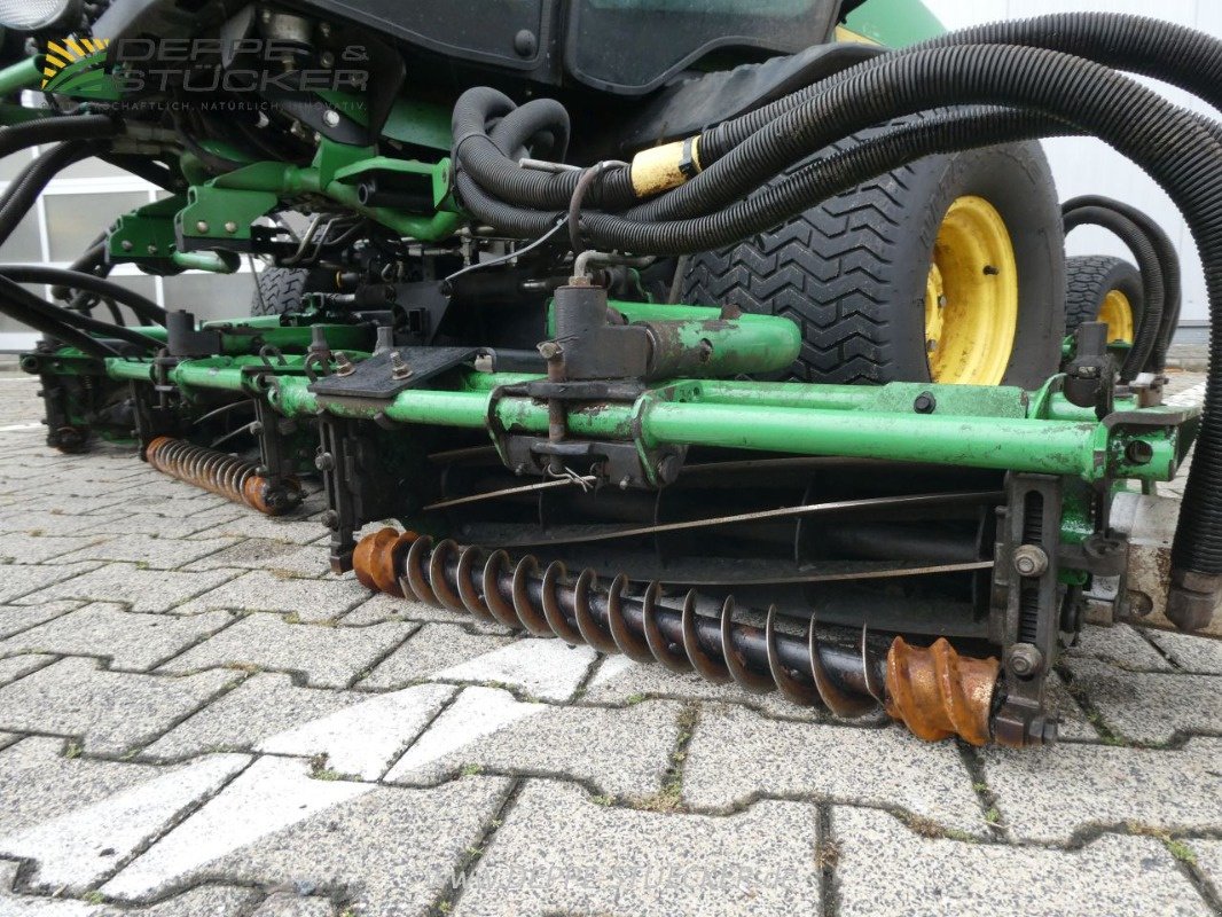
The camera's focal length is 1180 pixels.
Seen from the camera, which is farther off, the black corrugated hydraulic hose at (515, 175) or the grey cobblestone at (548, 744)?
The black corrugated hydraulic hose

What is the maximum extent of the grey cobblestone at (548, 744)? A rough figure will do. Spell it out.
Twenty-one centimetres

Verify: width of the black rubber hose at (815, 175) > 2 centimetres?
Yes

